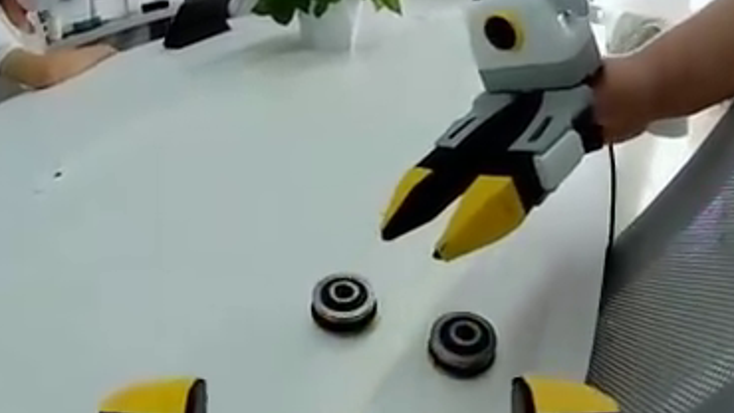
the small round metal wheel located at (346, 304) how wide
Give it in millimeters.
41 mm or so.
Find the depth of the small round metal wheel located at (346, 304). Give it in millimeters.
Its depth is about 263 mm.
